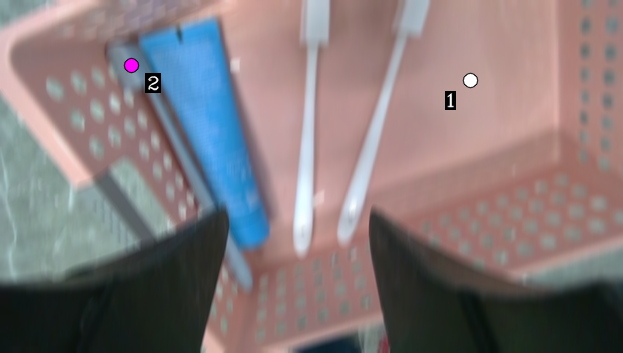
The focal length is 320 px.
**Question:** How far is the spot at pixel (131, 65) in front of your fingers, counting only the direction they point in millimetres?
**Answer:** 77

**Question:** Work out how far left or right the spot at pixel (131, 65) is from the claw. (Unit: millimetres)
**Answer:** 94 left

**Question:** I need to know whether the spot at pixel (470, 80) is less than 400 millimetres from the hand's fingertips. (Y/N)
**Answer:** Y

